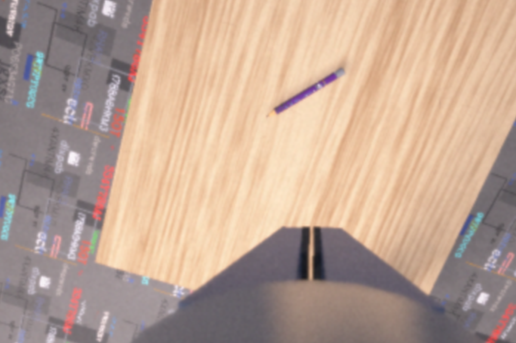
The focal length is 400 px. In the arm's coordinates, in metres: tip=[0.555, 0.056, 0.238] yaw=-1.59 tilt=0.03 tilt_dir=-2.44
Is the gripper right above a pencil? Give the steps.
Pencil: at (306, 92)
Going straight down, the gripper lands at: (307, 91)
Offset right in the image ≈ -0.001 m
Offset up in the image ≈ 0.000 m
Image right, in the arm's axes = (cos(yaw), sin(yaw)) = (cos(-1.59), sin(-1.59)) = (-0.019, -1.000)
Image up, in the arm's axes = (-sin(yaw), cos(yaw)) = (1.000, -0.019)
Move = offset right × image right + offset up × image up = -0.001 × (-0.019, -1.000) + 0.000 × (1.000, -0.019) = (0.000, 0.001) m
Goal = tip + move = (0.555, 0.056) + (0.000, 0.001) = (0.555, 0.057) m
Distance to move = √(0.000² + 0.001²) = 0.001 m
Lined up (within 0.02 m)? 0.001 < 0.02, so yes
